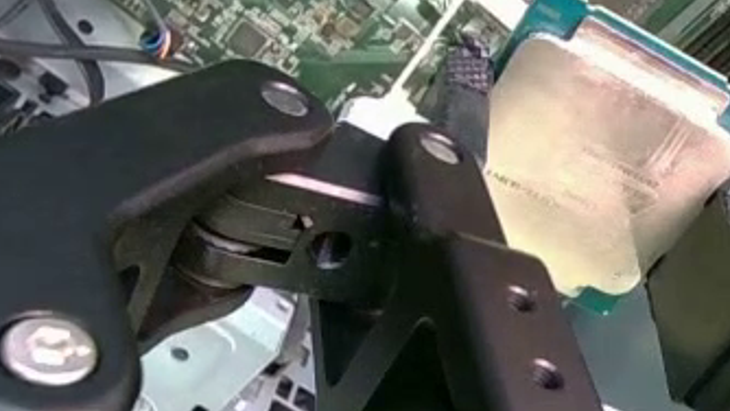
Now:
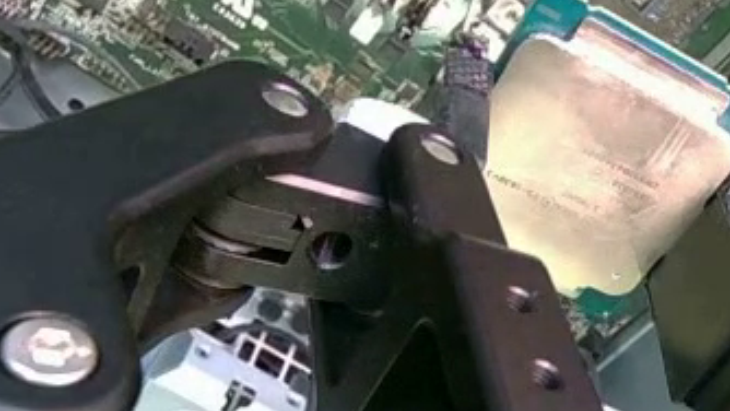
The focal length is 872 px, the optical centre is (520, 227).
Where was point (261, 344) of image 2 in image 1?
hidden
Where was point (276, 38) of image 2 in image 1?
out of view
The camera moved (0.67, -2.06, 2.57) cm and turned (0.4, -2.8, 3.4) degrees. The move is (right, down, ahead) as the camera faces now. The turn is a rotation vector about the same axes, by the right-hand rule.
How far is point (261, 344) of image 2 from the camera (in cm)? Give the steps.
Same point in image 1: hidden, so can't triangulate
Depth: about 28.1 cm
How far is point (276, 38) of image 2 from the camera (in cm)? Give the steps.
Same point in image 1: out of view, so can't triangulate
Depth: about 27.9 cm
